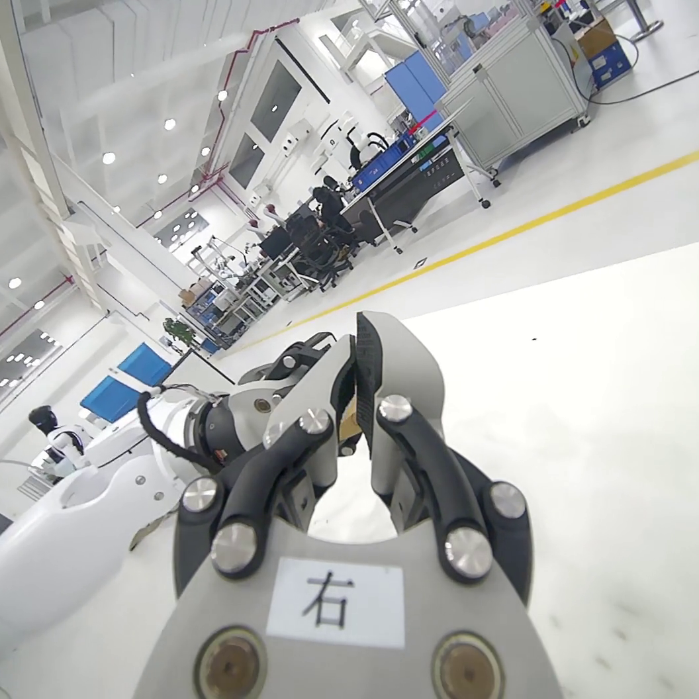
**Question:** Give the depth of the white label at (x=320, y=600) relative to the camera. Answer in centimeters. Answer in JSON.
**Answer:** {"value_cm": 5.5}

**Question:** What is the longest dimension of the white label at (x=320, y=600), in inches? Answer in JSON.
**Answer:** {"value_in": 0.9}

